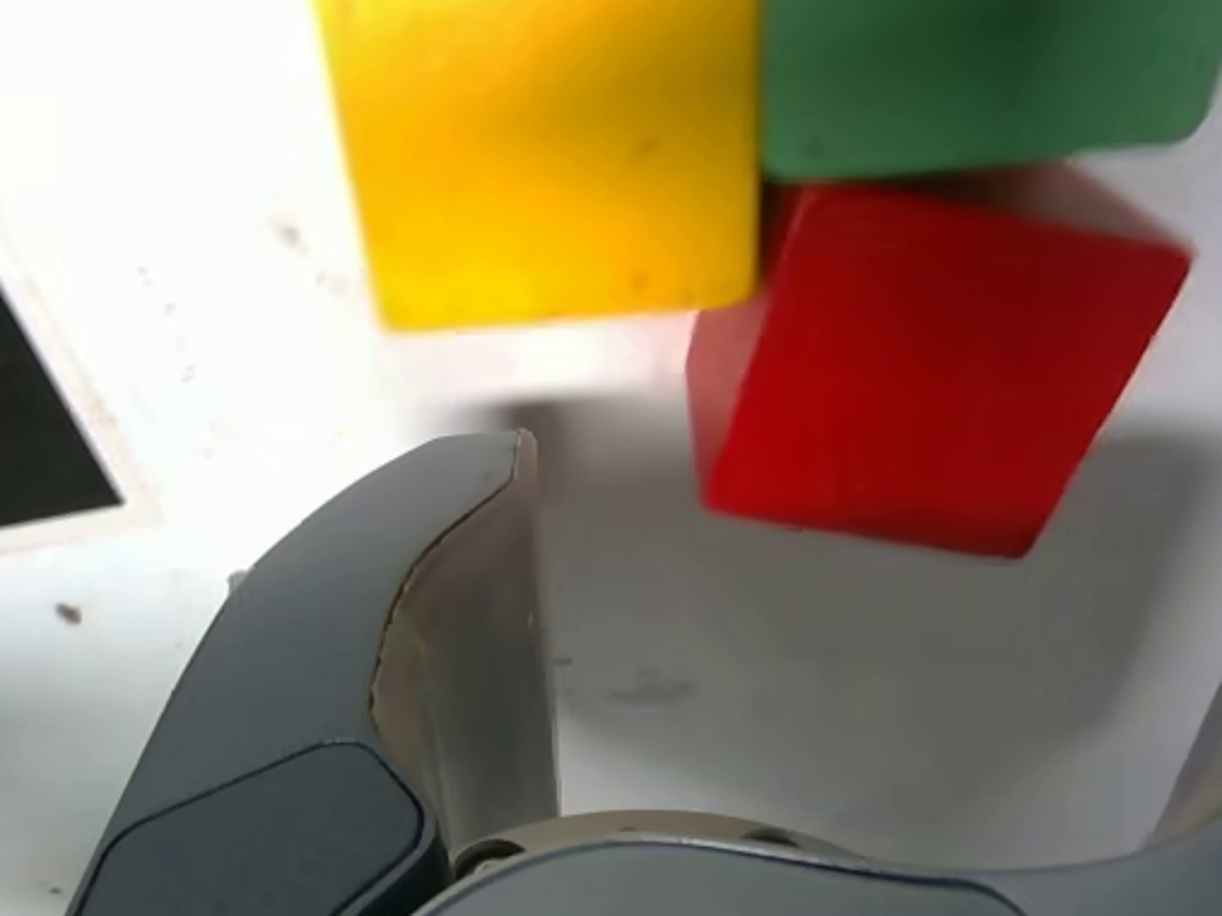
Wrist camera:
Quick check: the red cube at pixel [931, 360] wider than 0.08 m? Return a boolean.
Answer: False
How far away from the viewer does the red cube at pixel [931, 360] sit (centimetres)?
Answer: Around 9.7 cm
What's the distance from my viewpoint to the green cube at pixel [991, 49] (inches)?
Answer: Around 3.2 in
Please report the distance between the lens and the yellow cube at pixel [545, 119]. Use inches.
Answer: Around 3.5 in
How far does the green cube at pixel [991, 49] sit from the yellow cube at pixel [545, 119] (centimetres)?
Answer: Around 3.9 cm
